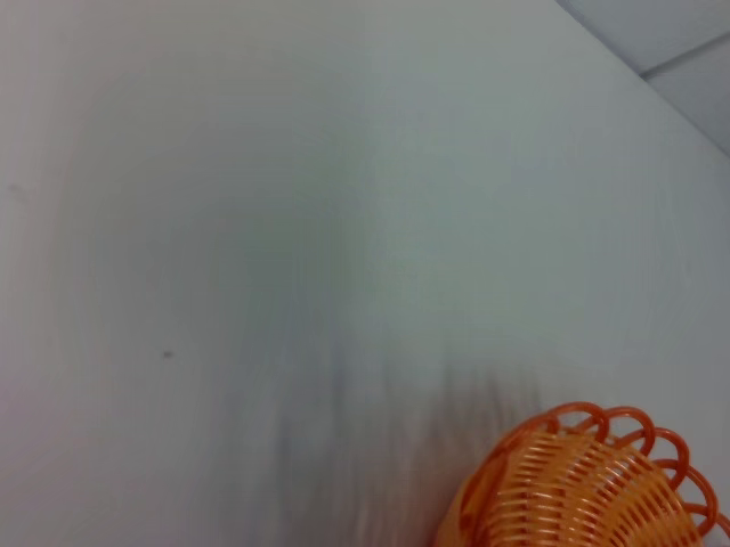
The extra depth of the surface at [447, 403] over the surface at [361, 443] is 1.3 inches.
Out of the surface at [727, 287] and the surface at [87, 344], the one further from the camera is the surface at [727, 287].
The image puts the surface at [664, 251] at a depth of 16.5 inches.
